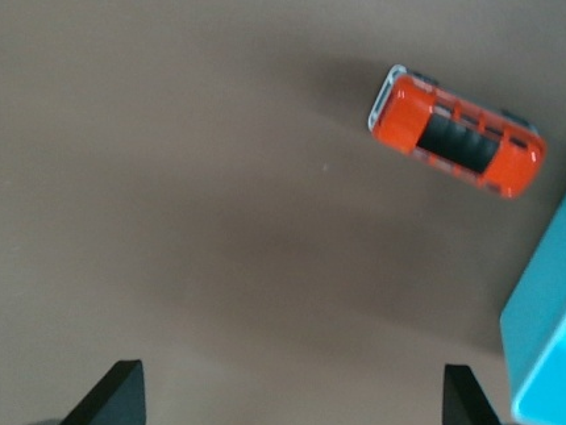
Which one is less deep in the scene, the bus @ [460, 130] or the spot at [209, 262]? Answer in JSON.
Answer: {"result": "bus @ [460, 130]"}
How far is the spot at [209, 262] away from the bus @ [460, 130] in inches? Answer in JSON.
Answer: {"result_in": 9.9}
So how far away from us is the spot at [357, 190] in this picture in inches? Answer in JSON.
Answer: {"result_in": 16.3}
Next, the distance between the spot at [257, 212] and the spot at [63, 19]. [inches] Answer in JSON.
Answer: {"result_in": 8.4}
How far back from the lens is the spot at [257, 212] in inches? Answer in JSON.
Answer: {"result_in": 17.2}
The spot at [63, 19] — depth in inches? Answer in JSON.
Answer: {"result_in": 15.8}
